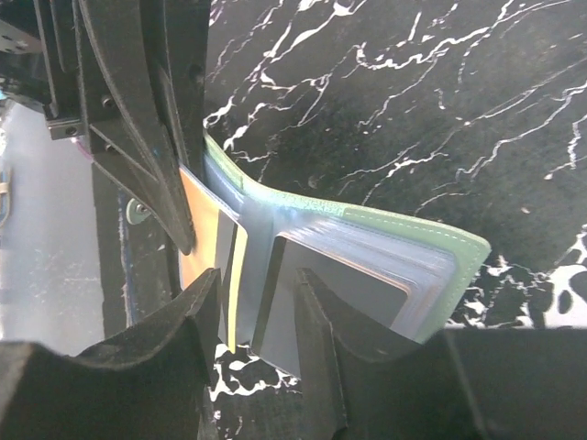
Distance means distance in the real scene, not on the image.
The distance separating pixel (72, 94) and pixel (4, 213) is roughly 26.4 inches.
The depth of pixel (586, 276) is 6.9 inches.
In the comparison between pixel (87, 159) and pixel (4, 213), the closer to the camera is pixel (87, 159).
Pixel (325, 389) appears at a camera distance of 3.3 inches.
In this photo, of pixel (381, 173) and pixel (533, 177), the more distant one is pixel (381, 173).
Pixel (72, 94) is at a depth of 7.5 inches.
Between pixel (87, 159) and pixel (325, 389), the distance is 20.5 inches.
